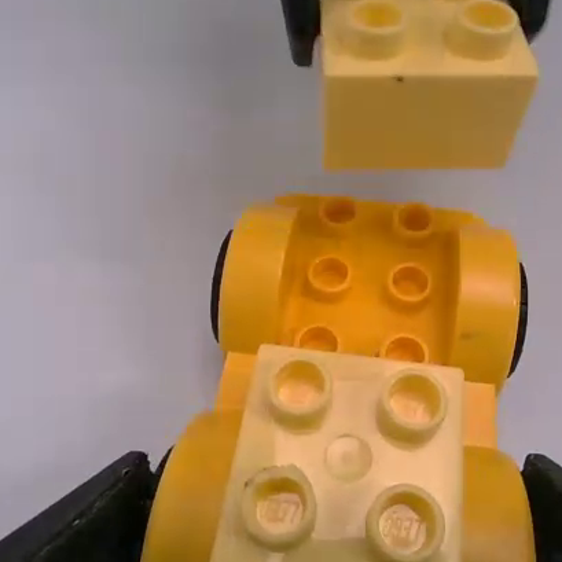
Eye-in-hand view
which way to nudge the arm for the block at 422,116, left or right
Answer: Right.
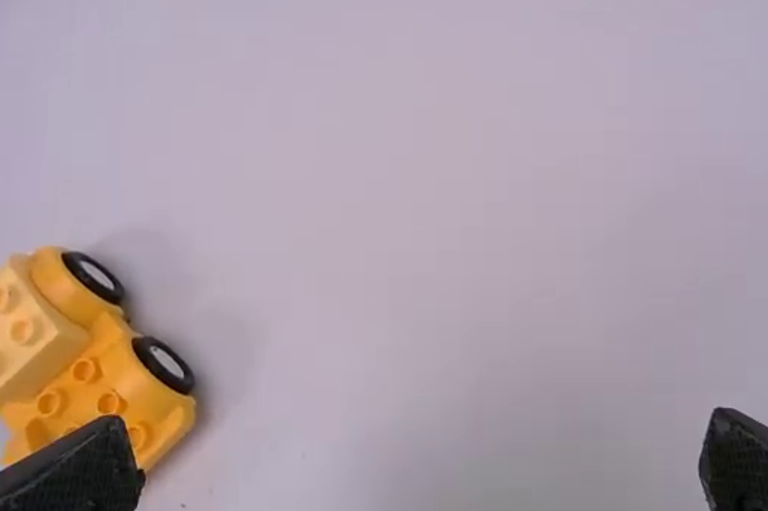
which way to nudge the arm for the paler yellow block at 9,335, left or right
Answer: Left.
